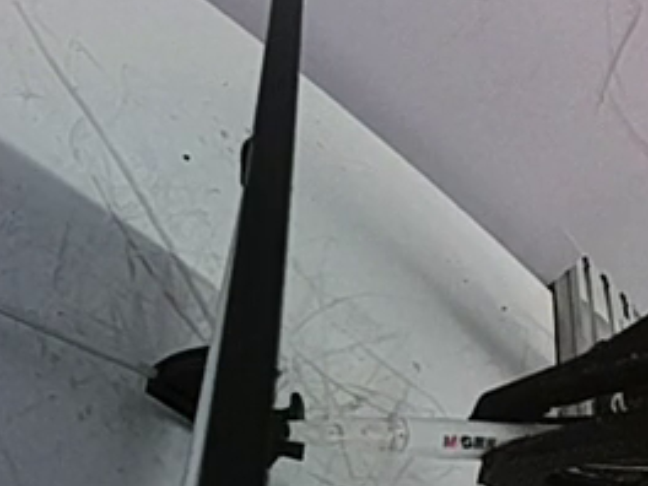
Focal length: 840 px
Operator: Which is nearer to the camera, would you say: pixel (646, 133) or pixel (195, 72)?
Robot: pixel (195, 72)
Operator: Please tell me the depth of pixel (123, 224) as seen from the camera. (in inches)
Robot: 15.6
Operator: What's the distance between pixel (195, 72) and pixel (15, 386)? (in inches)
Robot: 11.7
